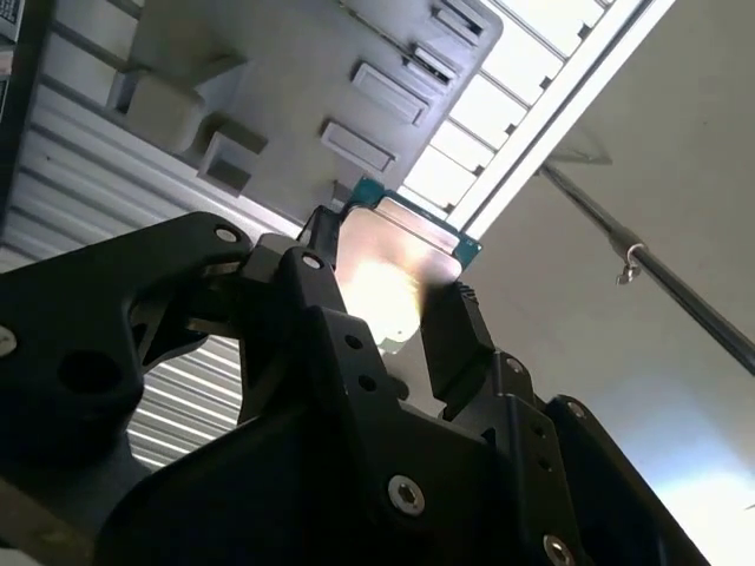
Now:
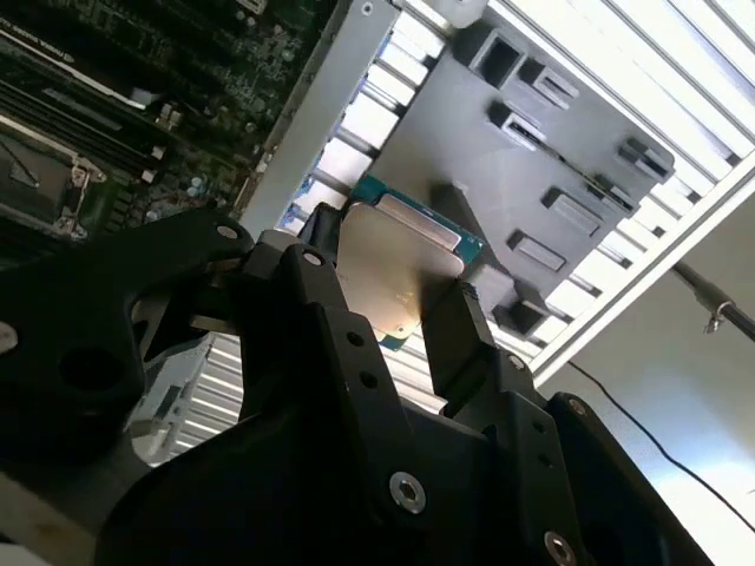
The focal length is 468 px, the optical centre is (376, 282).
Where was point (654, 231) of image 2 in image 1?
[501, 127]
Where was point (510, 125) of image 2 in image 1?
out of view
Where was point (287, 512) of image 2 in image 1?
on the gripper
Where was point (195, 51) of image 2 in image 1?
out of view
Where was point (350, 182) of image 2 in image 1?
[120, 53]
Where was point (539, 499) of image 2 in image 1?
on the gripper
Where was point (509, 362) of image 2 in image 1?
on the gripper
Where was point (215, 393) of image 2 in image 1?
hidden
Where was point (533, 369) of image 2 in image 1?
hidden
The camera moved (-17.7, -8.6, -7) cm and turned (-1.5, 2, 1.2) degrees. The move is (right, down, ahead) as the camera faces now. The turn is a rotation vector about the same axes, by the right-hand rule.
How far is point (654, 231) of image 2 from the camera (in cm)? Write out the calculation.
Match in image 1: (501, 127)
Lens distortion: small
Corrected for the turn = (501, 127) rotated by (1.5, -2, -1.2) degrees = (481, 112)
Disparity in x = 481 - 654 = -173 px
Pixels from centre = 481 - 376 = 105 px
Depth = (focal length * move right - pixels from centre * move ahead) / disparity = (468 * (-17.7) - 105 * (-7)) / (-173) = (-8283.6 - (-735)) / (-173) = -7548.6 / (-173) = 43.6 cm
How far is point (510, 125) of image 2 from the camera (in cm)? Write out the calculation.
Match in image 1: out of view, so can't triangulate
Depth by eye ≈ 34.7 cm
